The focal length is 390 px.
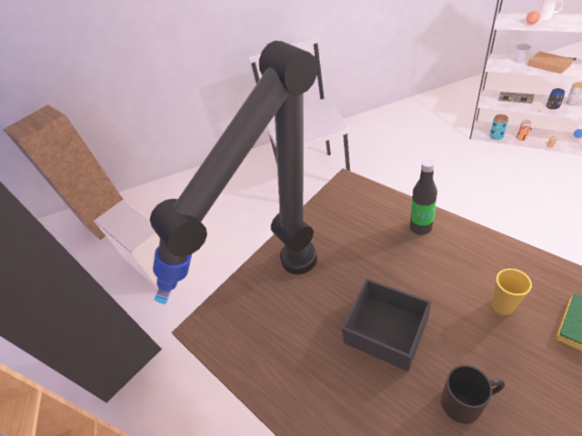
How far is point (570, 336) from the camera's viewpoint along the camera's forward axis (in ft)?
2.600

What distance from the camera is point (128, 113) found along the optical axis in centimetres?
258.6

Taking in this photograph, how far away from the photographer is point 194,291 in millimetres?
2230

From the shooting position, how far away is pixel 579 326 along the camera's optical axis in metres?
0.803

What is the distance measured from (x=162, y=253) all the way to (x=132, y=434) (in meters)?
1.454

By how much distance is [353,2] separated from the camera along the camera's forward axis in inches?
99.42

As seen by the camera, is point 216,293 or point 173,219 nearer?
point 173,219

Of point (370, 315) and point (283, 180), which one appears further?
point (370, 315)

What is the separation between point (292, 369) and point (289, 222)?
334 mm

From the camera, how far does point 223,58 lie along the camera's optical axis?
8.287 ft

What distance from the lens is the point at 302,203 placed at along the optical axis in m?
0.909

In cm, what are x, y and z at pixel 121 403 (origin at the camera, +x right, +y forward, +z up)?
(-80.9, 185.8, -88.7)

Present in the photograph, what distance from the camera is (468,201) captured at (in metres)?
2.333

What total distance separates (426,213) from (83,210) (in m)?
2.219

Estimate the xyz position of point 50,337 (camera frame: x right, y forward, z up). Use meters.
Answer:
(-0.924, 1.496, -0.459)

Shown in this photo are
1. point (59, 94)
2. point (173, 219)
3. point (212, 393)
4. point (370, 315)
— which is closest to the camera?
point (173, 219)

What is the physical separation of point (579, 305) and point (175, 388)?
1.684 metres
